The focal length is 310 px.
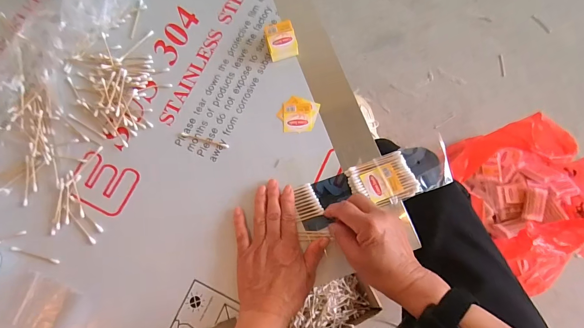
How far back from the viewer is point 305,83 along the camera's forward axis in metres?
0.460

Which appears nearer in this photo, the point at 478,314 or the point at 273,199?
the point at 478,314

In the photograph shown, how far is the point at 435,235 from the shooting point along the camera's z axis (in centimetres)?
39.6

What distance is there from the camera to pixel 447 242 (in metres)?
0.388

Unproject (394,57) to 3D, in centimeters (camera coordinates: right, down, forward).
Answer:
(30.9, -32.3, 95.0)

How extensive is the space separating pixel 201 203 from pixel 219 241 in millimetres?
58

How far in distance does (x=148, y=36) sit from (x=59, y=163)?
229 millimetres

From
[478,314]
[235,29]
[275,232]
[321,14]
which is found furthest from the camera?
[321,14]

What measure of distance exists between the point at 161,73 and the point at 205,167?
0.164 meters

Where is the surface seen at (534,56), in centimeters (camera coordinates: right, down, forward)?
(71.4, -31.7, 92.5)

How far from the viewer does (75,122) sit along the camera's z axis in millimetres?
458

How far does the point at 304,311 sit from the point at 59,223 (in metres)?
0.545

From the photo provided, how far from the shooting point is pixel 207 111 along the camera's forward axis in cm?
45.8

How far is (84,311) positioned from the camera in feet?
1.322

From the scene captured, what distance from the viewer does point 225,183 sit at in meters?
0.432

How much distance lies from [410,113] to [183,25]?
0.663 meters

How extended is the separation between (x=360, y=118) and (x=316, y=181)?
111mm

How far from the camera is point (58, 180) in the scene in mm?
438

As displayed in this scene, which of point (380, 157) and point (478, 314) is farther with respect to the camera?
point (380, 157)

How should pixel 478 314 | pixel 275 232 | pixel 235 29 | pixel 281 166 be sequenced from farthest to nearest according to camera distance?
pixel 235 29
pixel 281 166
pixel 275 232
pixel 478 314

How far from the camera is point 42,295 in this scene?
0.404 m

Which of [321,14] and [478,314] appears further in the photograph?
[321,14]

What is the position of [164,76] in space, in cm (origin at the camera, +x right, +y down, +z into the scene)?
(-19.1, -13.1, 47.2)
